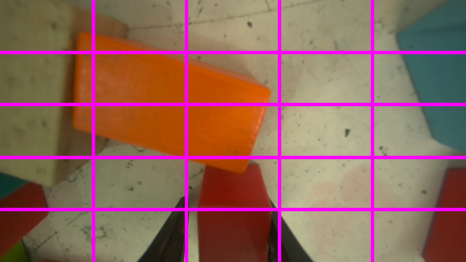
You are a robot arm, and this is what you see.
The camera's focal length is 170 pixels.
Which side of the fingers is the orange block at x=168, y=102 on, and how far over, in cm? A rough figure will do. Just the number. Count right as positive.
-2
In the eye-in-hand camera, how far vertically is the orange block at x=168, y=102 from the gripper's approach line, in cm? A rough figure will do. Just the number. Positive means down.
-7
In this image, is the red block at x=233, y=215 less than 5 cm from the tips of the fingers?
Yes.
